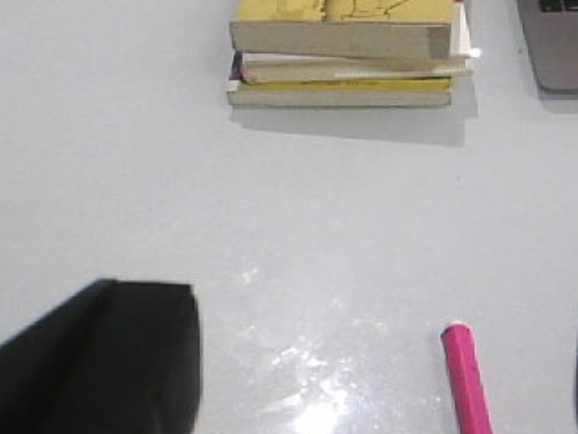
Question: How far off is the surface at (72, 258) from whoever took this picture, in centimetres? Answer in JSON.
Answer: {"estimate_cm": 52.8}

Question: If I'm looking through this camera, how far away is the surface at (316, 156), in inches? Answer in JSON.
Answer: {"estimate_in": 22.3}

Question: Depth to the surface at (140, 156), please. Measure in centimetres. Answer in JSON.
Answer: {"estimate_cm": 58.1}

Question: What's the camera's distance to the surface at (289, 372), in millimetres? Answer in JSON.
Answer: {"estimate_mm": 461}

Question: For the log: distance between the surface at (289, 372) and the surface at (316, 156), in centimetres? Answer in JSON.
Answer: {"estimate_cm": 16.0}

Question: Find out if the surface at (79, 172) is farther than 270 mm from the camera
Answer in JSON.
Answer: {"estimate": true}

